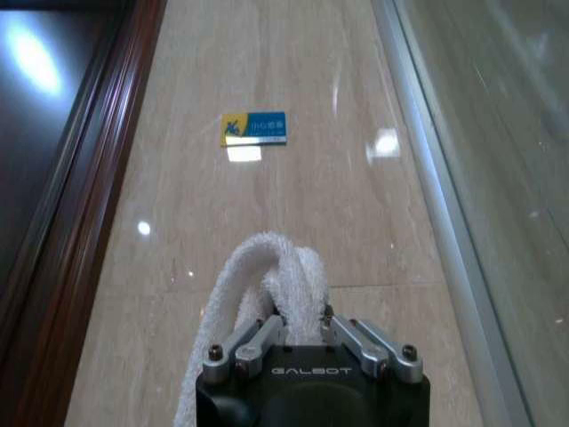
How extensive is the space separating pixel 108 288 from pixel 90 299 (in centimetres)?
2.5

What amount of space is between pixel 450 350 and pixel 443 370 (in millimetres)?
22

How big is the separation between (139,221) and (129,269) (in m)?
0.062

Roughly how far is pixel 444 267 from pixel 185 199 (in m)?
0.395

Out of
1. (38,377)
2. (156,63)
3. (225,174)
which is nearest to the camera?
(38,377)

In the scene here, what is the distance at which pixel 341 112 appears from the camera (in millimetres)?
530

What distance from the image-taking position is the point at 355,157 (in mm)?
486

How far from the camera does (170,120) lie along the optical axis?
539mm

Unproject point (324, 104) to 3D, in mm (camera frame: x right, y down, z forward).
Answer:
(71, -160, 541)

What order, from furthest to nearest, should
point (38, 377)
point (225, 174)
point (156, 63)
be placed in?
1. point (156, 63)
2. point (225, 174)
3. point (38, 377)

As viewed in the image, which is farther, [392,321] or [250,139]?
[250,139]

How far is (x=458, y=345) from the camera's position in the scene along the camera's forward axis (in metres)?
0.355

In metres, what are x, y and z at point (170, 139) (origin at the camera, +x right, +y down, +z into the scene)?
(-0.211, -0.108, 0.520)

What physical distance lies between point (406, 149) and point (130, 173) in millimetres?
473

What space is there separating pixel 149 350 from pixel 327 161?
33.5 cm

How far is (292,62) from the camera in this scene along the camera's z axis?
1.981 feet

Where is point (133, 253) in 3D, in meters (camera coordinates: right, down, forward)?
(-0.227, 0.039, 0.426)

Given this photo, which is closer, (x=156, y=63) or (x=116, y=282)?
(x=116, y=282)

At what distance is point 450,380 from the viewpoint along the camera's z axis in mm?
341

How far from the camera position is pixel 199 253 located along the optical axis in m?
0.422

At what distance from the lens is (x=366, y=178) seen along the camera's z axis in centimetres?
46.6

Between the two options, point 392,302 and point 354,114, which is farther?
point 354,114

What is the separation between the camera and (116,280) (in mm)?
409
